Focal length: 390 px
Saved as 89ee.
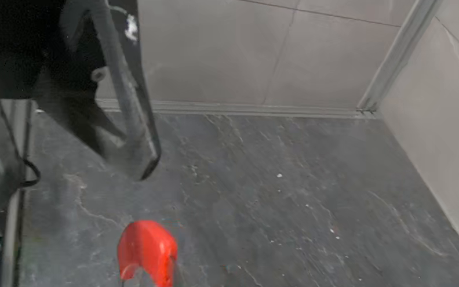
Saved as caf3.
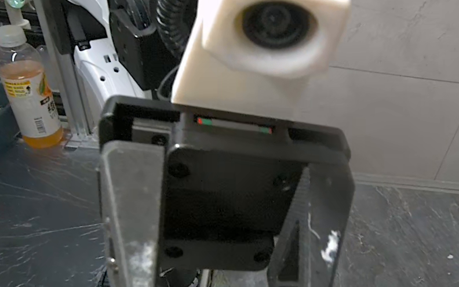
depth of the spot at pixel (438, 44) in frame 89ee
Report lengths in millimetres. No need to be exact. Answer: 783 mm
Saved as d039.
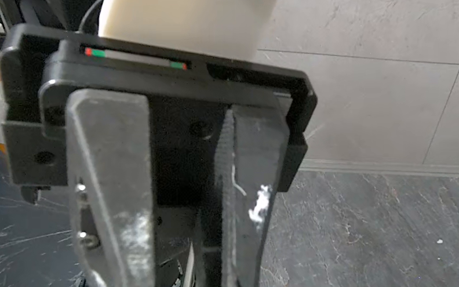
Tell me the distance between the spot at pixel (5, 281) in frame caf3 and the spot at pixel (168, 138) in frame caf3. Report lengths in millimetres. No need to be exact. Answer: 520 mm
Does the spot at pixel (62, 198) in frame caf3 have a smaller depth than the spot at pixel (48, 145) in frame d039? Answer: No
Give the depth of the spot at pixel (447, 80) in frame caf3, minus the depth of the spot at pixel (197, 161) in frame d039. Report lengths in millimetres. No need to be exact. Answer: 528 mm
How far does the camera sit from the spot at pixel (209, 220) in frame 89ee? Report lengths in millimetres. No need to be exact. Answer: 592 mm
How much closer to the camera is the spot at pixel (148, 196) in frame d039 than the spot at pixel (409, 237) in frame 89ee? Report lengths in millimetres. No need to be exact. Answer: 545 mm
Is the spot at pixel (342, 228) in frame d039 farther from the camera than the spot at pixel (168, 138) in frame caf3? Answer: Yes
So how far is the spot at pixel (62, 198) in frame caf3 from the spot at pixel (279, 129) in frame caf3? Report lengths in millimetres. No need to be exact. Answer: 602 mm
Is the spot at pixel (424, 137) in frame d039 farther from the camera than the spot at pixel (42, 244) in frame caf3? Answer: Yes
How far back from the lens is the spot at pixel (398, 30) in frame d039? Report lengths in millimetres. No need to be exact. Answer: 643 mm
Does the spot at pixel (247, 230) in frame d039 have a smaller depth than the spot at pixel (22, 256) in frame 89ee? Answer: Yes
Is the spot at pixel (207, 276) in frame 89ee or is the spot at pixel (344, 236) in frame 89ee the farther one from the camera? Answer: The spot at pixel (344, 236) in frame 89ee
